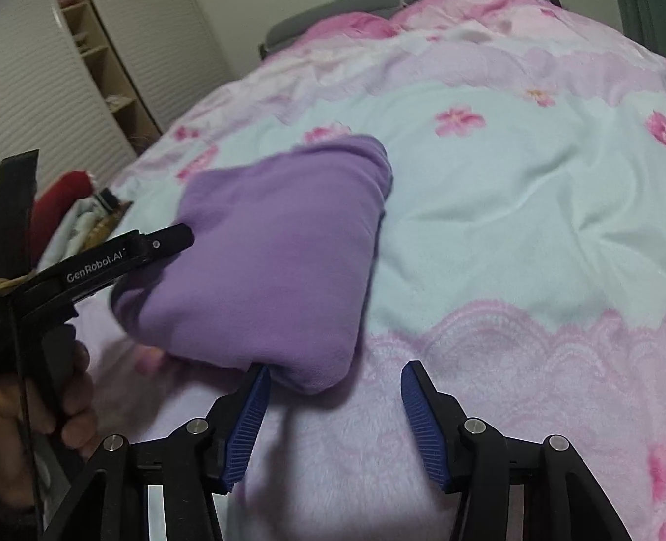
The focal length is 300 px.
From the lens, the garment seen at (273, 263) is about 14.6 centimeters away.
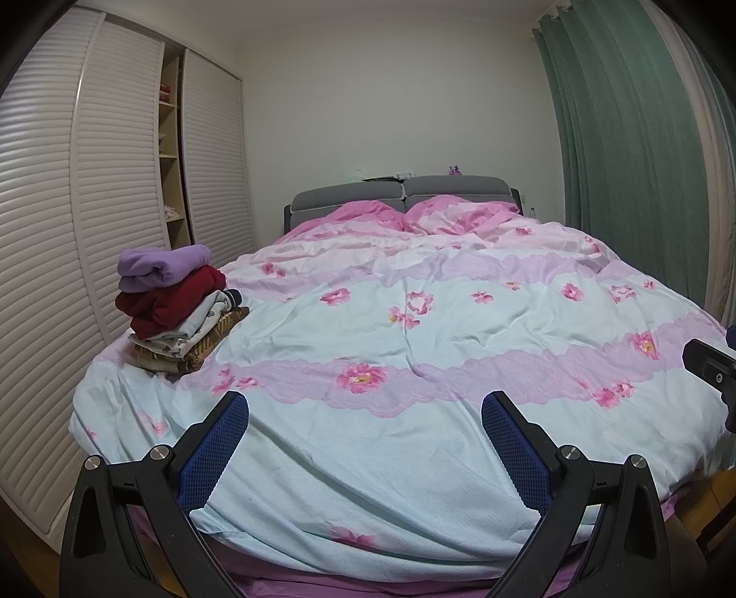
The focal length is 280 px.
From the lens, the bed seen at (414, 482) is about 23.5 centimeters away.
